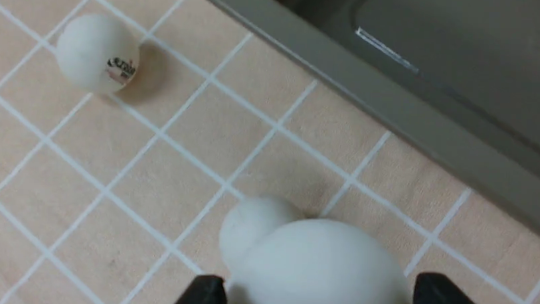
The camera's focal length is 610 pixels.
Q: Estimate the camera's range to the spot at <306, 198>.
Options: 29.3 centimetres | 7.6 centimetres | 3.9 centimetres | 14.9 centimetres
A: 29.3 centimetres
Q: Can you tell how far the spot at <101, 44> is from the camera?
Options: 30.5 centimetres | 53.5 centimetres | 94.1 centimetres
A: 30.5 centimetres
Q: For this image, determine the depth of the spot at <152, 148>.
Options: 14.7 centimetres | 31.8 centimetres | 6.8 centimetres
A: 31.8 centimetres
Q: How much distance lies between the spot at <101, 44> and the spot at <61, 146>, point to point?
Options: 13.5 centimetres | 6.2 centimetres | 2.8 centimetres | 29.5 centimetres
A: 6.2 centimetres
